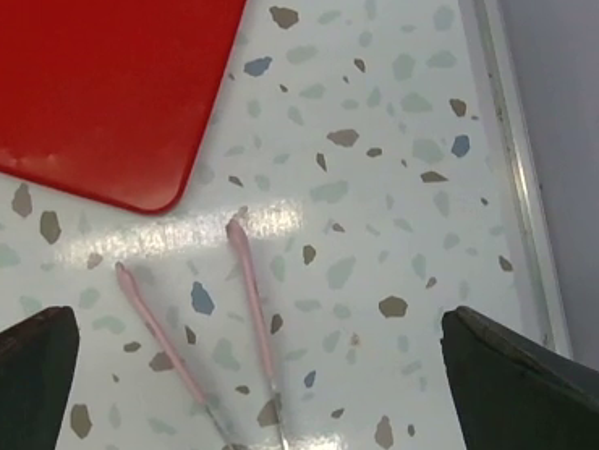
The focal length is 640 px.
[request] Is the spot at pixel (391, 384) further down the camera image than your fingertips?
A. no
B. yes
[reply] B. yes
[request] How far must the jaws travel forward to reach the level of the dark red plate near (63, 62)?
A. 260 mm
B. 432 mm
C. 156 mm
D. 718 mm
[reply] A. 260 mm
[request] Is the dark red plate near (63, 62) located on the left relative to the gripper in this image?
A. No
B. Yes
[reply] B. Yes
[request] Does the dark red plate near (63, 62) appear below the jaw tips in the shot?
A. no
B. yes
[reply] A. no
